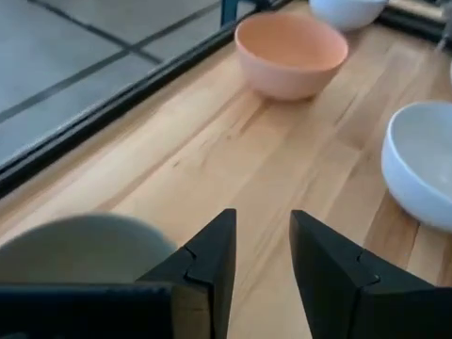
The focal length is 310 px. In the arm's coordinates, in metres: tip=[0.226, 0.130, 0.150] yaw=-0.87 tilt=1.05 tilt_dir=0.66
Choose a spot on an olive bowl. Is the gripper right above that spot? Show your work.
Olive bowl: pixel (59, 249)
Going straight down, the gripper lands at: (239, 335)
Error right in the image ~ -0.136 m
Error up in the image ~ 0.043 m
Image right, in the arm's axes = (cos(yaw), sin(yaw)) = (cos(-0.87), sin(-0.87)) = (0.645, -0.764)
Image up, in the arm's axes = (-sin(yaw), cos(yaw)) = (0.764, 0.645)
Move = error right * image right + error up * image up = -0.136 * (0.645, -0.764) + 0.043 * (0.764, 0.645) = (-0.055, 0.132) m
Goal = tip + move = (0.226, 0.130) + (-0.055, 0.132) = (0.171, 0.262) m
Distance to move = sqrt((-0.055)**2 + 0.132**2) = 0.143 m
Lined up (within 0.02 m)? 0.143 >= 0.02, so no
